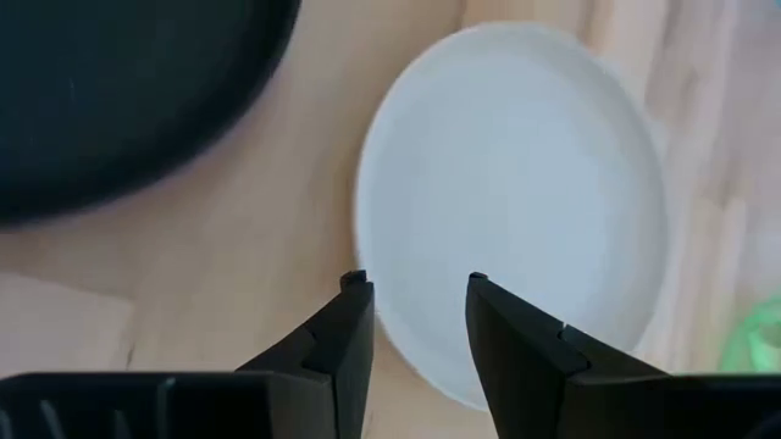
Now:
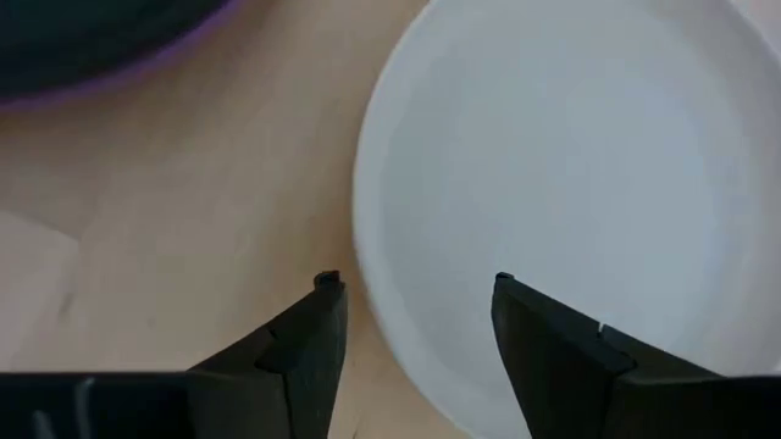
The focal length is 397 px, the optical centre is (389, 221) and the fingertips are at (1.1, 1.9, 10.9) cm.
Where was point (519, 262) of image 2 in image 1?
[478, 265]
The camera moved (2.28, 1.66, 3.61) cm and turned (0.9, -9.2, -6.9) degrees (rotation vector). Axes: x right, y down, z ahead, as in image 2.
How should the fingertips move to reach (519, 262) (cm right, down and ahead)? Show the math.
Same point in image 1: (478, 265)
Lens distortion: small
Without the rotation = (478, 265) rotated by (-0.9, 9.2, 6.9) degrees = (541, 289)
Disparity in y = 289 - 262 = 27 px
Pixels from centre = 289 - 221 = 68 px
Depth = (focal length · move down - pixels from centre · move ahead) / disparity = (397 · 1.66 - 68 · 3.61) / 27 = (659.02 - 245.48) / 27 = 413.54 / 27 = 15.3 cm
Right of the camera = (x - centre x) · depth / focal length = (519 - 389) · 15.3 / 397 = 5.0 cm
Down from the camera = (y - centre y) · depth / focal length = (262 - 221) · 15.3 / 397 = 1.6 cm
From the fingertips = (right, down, depth) - fingertips = (5.0, 1.6, 15.3) - (1.1, 1.9, 10.9) = (3.9, -0.3, 4.4) cm
Between the fingers? no
